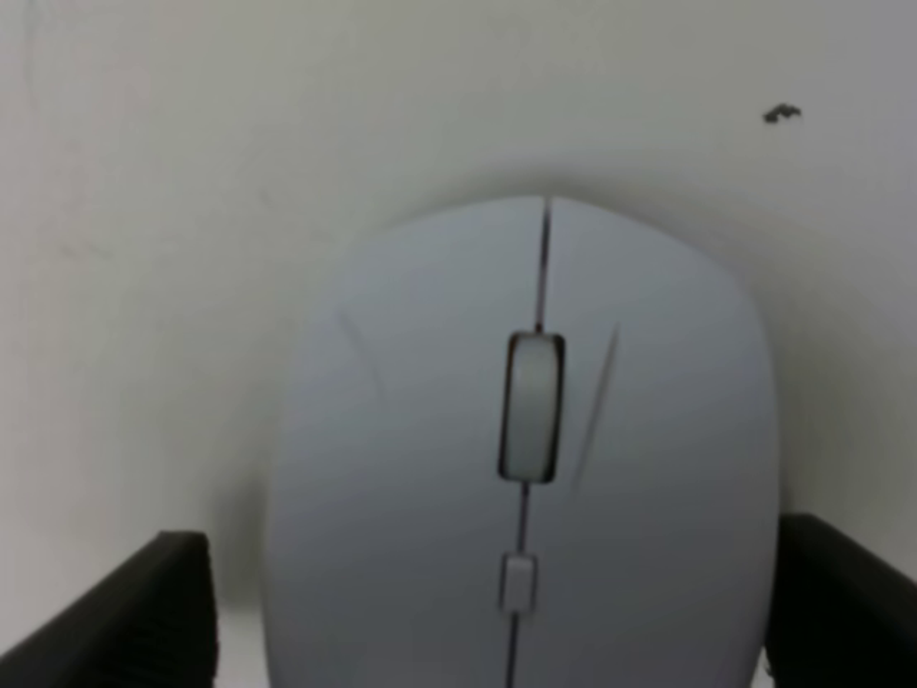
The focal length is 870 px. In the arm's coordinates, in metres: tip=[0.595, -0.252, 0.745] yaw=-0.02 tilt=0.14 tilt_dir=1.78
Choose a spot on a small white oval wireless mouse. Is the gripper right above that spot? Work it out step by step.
Small white oval wireless mouse: at (523, 459)
Where the gripper would land: (479, 562)
Error right in the image ≈ 0.005 m
Error up in the image ≈ 0.022 m
Image right, in the arm's axes = (cos(yaw), sin(yaw)) = (cos(-0.02), sin(-0.02)) = (1.000, -0.020)
Image up, in the arm's axes = (-sin(yaw), cos(yaw)) = (0.020, 1.000)
Move = error right × image right + error up × image up = 0.005 × (1.000, -0.020) + 0.022 × (0.020, 1.000) = (0.005, 0.022) m
Target = tip + move = (0.595, -0.252) + (0.005, 0.022) = (0.600, -0.230) m
Length of the move = √(0.005² + 0.022²) = 0.023 m
Lined up (within 0.02 m)? 0.023 ≥ 0.02, so no
